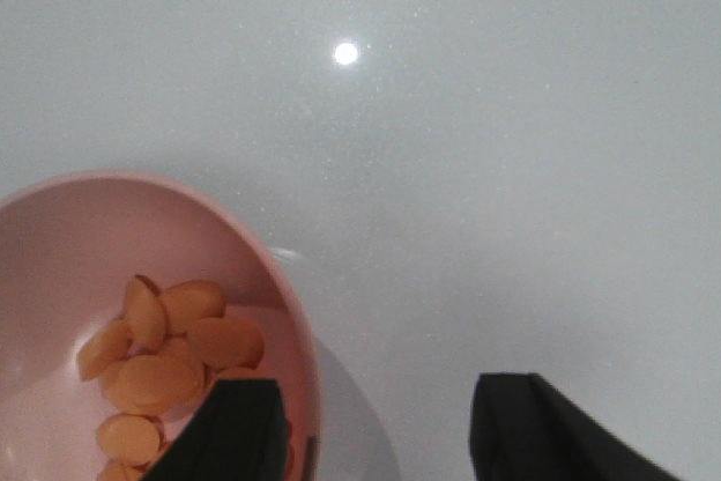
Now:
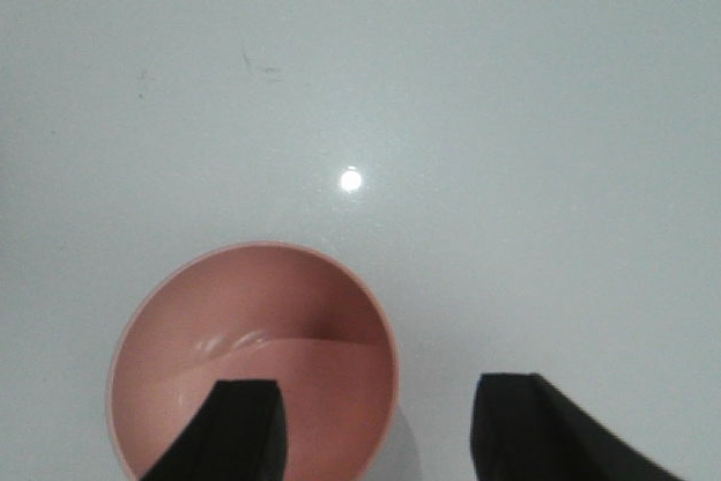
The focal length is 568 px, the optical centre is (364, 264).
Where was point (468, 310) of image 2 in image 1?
[533, 168]
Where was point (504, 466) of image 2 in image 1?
on the gripper
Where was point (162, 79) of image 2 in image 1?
out of view
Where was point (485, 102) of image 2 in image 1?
out of view
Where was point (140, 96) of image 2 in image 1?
out of view
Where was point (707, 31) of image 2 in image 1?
out of view
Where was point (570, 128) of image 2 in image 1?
out of view
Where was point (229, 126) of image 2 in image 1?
out of view
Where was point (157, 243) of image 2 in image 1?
[55, 144]
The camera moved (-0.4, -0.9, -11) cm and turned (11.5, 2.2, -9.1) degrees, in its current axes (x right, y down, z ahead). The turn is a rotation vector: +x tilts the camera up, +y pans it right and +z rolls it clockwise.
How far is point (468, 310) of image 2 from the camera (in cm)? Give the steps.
In image 1: (533, 168)
Lens distortion: small
With the camera's turn undone = (533, 168) rotated by (-11.5, -2.2, 9.1) degrees = (512, 308)
Shift in x = 512 - 468 = 44 px
Pixels from centre = 512 - 364 = 148 px
Depth = (focal length · move right - pixels from centre · move ahead) / shift = (568 · (-0.4) - 148 · (-11)) / 44 = (-227.2 - (-1628)) / 44 = 1400.8 / 44 = 31.8 cm
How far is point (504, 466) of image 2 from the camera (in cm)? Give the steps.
In image 1: it moves with the camera, so can't triangulate
Depth ≈ 8.8 cm
